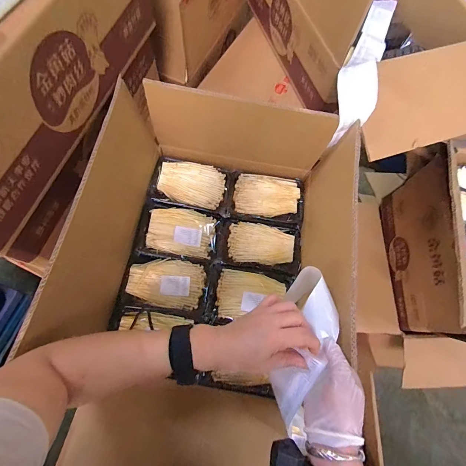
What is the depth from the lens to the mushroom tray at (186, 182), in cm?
68.5
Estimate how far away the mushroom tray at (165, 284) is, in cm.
61.0
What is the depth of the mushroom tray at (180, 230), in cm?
64.8
